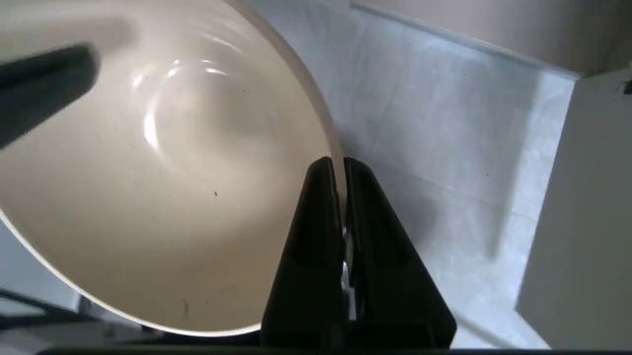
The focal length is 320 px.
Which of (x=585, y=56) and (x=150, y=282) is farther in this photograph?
(x=585, y=56)

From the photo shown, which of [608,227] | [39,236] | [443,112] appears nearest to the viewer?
[39,236]

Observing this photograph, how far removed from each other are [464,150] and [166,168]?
61.0 cm

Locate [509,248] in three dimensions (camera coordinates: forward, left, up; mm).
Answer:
(657, -397, -147)

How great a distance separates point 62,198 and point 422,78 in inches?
24.81

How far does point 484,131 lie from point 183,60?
0.628 m

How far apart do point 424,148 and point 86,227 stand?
61.1 cm

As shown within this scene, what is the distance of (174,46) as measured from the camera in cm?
15.0

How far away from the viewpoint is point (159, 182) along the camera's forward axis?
0.176m

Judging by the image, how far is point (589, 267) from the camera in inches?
16.42

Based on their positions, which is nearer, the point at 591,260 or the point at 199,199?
the point at 199,199

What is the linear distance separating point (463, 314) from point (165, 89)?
28.95 inches

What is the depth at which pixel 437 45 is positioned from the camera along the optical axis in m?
0.634

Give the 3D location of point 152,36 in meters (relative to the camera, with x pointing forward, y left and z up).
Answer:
(0.144, 0.072, 0.062)

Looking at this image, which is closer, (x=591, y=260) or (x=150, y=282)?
(x=150, y=282)

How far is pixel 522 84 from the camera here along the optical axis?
2.034 feet

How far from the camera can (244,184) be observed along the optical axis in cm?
17.4

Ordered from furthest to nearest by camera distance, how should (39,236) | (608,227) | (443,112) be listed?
(443,112) → (608,227) → (39,236)

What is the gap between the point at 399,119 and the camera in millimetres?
661

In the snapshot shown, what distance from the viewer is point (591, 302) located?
0.405 meters

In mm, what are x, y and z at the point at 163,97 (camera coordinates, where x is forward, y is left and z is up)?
(168, 78, 41)

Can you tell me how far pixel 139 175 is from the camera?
0.173 meters

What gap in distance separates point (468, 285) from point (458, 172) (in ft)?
0.795
